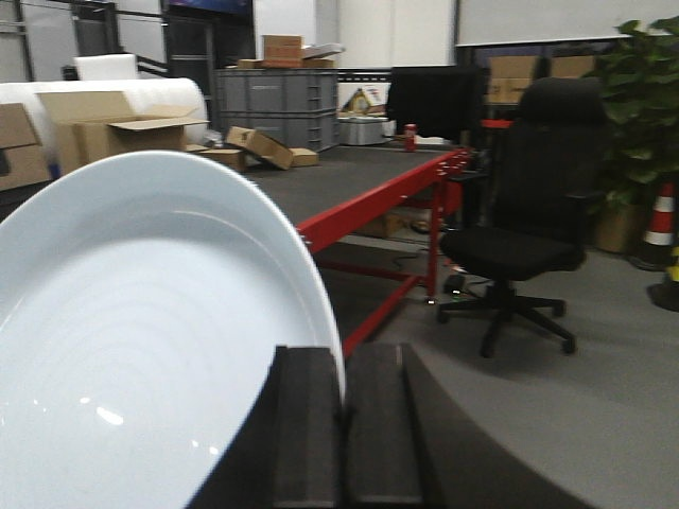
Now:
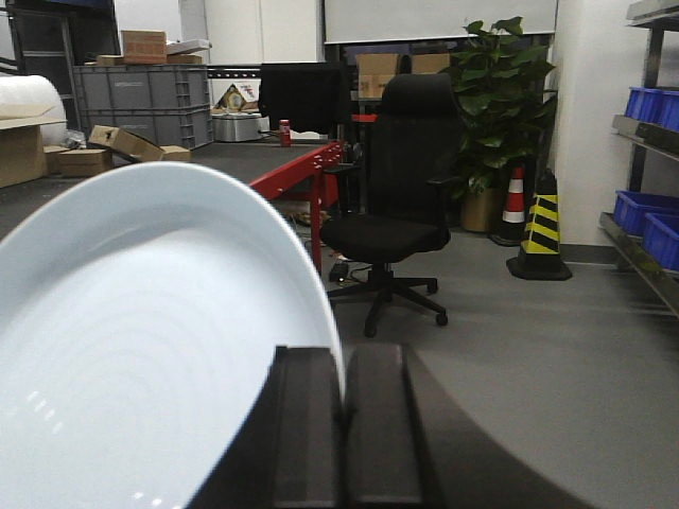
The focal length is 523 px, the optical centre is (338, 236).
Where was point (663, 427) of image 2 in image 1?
out of view
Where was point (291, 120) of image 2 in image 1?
[417, 125]
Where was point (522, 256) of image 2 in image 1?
[667, 283]
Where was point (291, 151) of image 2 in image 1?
[415, 156]
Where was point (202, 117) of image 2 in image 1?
[329, 120]
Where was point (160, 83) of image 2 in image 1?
[294, 86]
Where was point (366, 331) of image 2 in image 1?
[482, 351]
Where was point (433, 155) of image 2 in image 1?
[570, 166]
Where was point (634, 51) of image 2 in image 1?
out of view
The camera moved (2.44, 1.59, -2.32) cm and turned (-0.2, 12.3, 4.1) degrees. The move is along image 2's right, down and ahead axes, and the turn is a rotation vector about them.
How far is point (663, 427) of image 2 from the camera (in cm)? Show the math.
Match in image 1: out of view, so can't triangulate
Estimated depth ≈ 170.9 cm
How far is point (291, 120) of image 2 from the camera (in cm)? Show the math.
Match in image 1: (417, 125)
Lens distortion: small
Without the rotation = (417, 125) rotated by (0.2, -12.3, -4.1) degrees = (296, 123)
Parallax in x = 296 - 291 = 5 px, too small to triangulate
Estimated depth ≈ 280.9 cm
